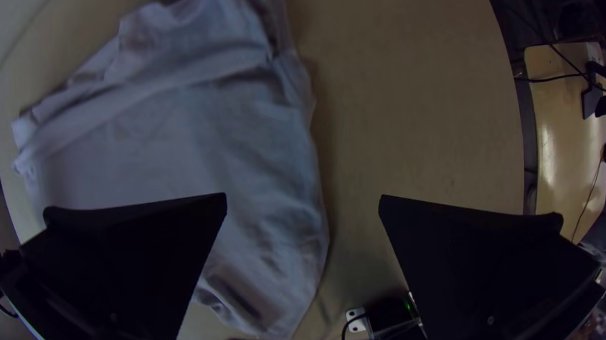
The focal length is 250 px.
**Question:** The shirt at pixel (247, 154) — depth?
**Answer:** 25.5 centimetres.

**Question:** Is the spot at pixel (166, 211) less than 3 centimetres out from the lens? Reply YES or NO.
**Answer:** NO.

**Question:** Find the distance between the spot at pixel (338, 176) and the camera.
**Answer:** 26.1 centimetres.

**Question:** How far is the spot at pixel (201, 111) from where the picture was taken?
**Answer:** 24.5 centimetres.

**Question:** From this vantage point, how far off is the spot at pixel (404, 203)?
**Answer:** 8.7 centimetres.

**Question:** Give me the depth of the spot at pixel (476, 203).
**Answer:** 27.2 centimetres.

**Question:** Now find how far the spot at pixel (476, 203) is from the shirt at pixel (247, 154).
**Answer:** 30.0 centimetres.

